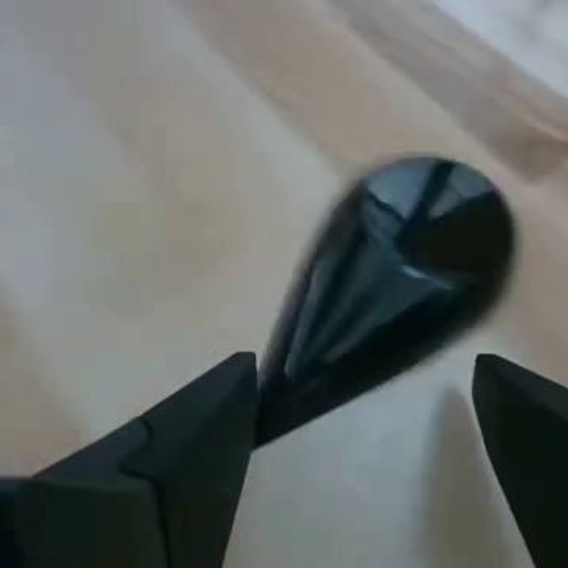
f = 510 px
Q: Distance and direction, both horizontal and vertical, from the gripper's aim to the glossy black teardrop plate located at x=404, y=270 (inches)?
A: right by 0.5 and up by 0.5
